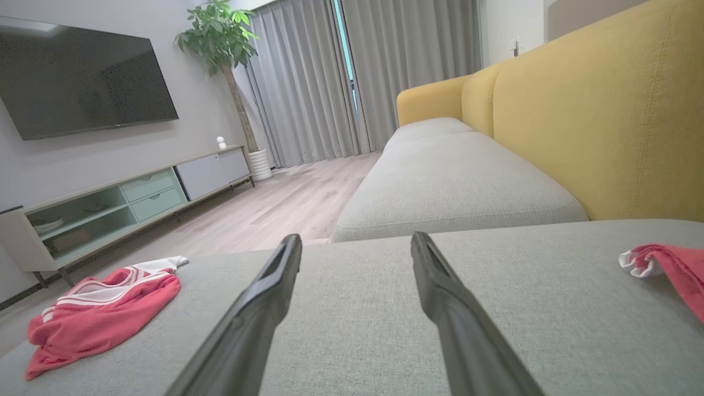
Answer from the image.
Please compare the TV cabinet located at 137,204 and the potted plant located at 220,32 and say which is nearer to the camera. TV cabinet
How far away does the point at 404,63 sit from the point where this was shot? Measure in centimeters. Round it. 322
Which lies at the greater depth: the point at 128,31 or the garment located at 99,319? point at 128,31
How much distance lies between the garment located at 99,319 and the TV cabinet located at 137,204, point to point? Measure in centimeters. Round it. 202
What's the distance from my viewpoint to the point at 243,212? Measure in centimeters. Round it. 227
